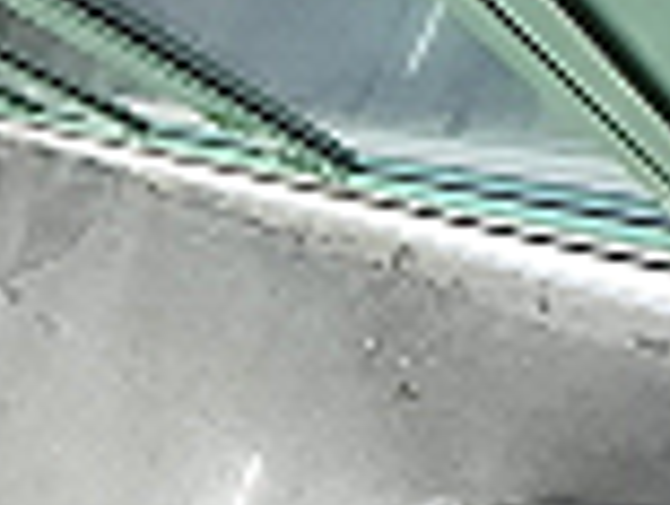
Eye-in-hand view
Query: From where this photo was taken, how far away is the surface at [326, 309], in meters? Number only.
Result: 1.725
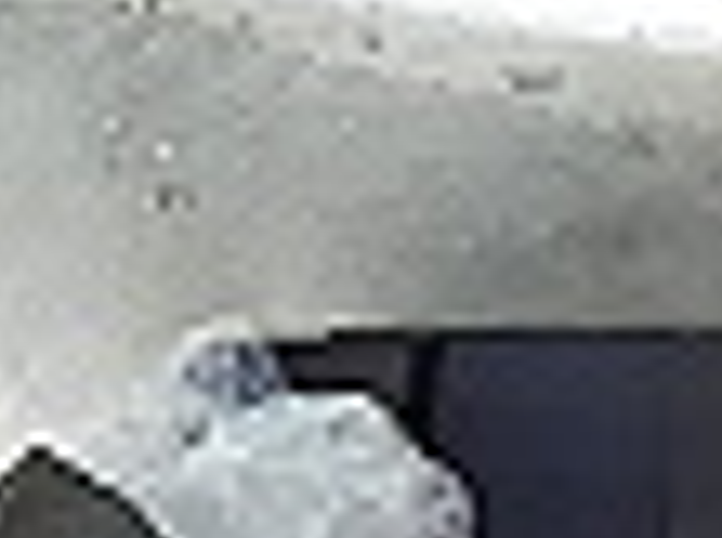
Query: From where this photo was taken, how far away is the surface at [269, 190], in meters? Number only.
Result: 1.369
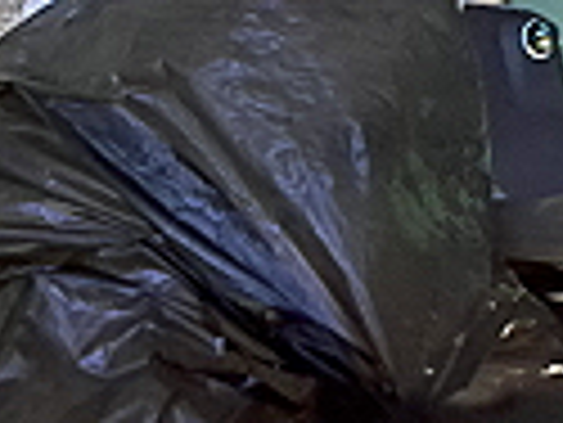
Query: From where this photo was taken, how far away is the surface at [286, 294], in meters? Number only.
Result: 0.124
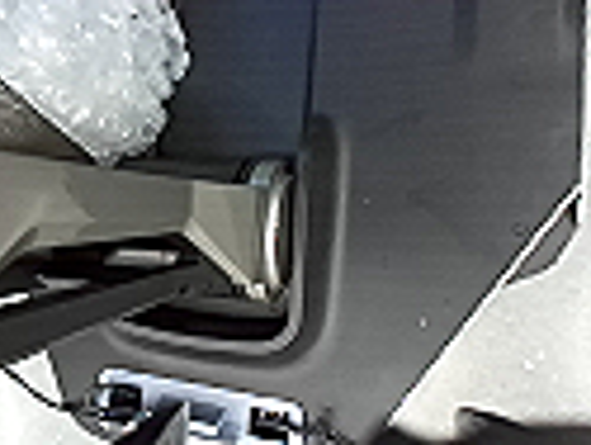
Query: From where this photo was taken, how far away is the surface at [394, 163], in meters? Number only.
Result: 0.372
